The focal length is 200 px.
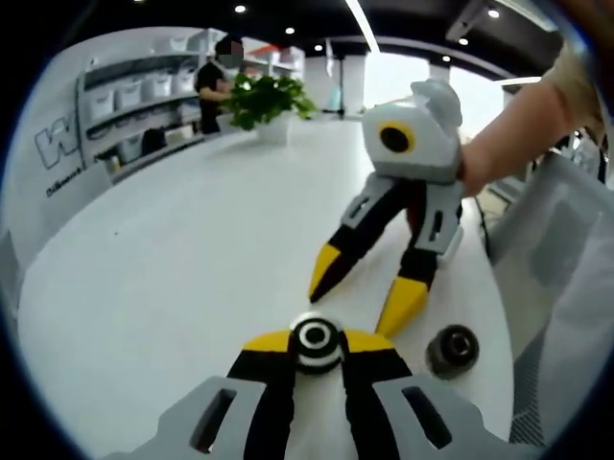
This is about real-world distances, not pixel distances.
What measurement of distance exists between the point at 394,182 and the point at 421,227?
5.1cm

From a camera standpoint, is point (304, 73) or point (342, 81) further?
point (304, 73)

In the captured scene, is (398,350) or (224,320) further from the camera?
(224,320)

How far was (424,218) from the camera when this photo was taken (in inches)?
5.17

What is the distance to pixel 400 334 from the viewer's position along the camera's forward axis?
0.136m

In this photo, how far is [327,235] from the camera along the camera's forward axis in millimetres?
240

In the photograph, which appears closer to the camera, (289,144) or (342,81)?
(289,144)

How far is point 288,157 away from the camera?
20.91 inches

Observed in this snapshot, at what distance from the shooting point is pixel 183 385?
0.096 meters

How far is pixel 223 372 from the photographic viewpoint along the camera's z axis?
0.364ft

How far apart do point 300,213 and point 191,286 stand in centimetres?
17.1

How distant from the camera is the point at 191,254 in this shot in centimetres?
21.2

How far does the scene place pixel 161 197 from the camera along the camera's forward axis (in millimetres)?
362

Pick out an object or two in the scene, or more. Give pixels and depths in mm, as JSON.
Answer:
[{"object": "potted plant", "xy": [264, 96], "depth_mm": 567}]

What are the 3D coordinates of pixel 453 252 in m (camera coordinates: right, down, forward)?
(0.091, 0.010, 0.112)

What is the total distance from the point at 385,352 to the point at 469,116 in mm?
5491

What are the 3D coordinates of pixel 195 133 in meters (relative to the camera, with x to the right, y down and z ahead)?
(-1.530, -1.323, 2.055)

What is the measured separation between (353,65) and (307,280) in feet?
18.541
